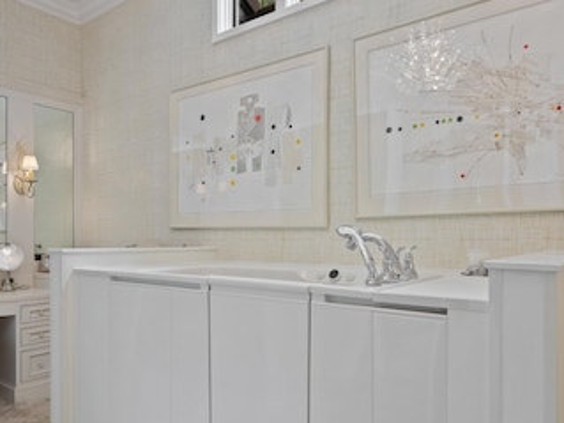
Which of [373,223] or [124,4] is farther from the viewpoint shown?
[124,4]

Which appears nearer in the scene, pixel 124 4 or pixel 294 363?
pixel 294 363

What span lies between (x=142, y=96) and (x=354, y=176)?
1.88m

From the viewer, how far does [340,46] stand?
8.62 feet

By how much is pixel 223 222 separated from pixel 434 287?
179cm

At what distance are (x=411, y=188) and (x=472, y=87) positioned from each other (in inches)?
19.1

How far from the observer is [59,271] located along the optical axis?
2248 millimetres

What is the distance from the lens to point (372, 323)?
1343 millimetres

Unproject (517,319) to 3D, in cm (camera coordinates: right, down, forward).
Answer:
(49, 23, 109)

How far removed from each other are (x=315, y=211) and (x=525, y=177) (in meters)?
0.97

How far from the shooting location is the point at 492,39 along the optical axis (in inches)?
86.7

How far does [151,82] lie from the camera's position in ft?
11.7

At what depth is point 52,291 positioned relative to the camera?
89.6 inches

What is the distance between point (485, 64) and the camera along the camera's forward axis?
221 centimetres

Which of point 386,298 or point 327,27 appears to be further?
point 327,27

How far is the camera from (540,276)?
1075mm

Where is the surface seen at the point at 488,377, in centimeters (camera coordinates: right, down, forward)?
(46, 38, 114)

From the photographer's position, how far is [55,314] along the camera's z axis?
7.35 feet

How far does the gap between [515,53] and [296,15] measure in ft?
3.83

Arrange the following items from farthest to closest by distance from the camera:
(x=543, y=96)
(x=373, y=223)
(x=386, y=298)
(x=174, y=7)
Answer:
1. (x=174, y=7)
2. (x=373, y=223)
3. (x=543, y=96)
4. (x=386, y=298)

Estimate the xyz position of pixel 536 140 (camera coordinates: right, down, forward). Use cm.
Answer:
(100, -27, 209)

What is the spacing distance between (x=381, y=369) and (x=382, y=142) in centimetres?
136

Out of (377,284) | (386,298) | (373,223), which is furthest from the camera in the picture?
(373,223)
